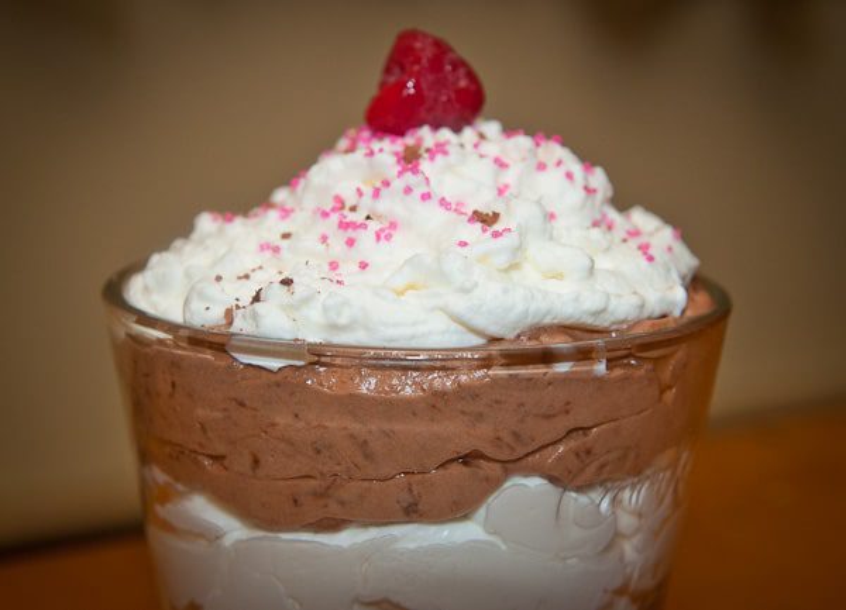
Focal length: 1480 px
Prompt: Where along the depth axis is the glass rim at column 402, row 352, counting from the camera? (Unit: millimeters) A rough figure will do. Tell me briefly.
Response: Roughly 205 mm.

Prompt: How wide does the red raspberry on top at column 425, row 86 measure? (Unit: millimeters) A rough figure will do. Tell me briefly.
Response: 17 mm

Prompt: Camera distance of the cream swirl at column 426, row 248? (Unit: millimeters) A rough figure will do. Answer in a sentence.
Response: I'd estimate 228 mm.

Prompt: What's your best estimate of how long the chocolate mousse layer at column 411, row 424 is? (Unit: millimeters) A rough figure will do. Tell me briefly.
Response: Best guess, 80 mm.

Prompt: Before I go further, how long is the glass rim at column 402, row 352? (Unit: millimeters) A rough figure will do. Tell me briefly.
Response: 87 mm end to end.

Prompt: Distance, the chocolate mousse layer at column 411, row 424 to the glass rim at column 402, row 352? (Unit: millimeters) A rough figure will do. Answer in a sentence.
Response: I'd say 10 mm.

